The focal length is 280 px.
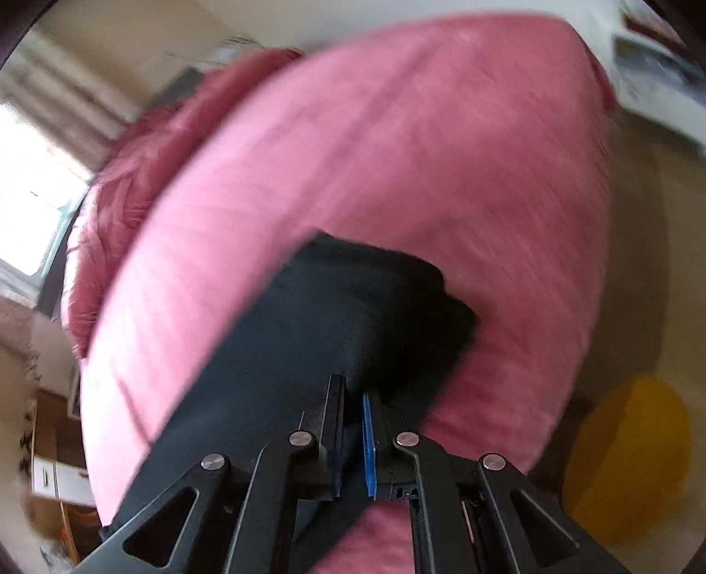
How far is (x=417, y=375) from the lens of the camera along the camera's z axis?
0.147m

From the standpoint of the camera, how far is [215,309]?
0.923 feet

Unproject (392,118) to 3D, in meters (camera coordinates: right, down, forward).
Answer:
(0.048, -0.204, 0.295)

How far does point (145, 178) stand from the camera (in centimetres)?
78.0

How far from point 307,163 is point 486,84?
25.5 centimetres

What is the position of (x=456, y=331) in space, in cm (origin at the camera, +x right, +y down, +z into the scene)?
(5.9, 2.4, 15.2)

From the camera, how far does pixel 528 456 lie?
11.4cm

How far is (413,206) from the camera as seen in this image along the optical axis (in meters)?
0.222

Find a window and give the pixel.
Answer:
(19,185)

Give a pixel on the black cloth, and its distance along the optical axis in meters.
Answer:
(353, 319), 0.137 meters

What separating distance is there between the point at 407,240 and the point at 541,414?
0.500ft

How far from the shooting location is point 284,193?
31.8 centimetres

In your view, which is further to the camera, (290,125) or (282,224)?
(290,125)

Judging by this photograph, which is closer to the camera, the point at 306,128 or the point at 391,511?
the point at 391,511

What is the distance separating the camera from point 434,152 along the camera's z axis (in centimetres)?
24.0

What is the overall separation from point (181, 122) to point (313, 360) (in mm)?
1148

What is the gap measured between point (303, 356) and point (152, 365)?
32.0cm

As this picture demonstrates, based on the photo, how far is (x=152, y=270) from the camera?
0.492 m

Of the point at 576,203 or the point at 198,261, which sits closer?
the point at 576,203
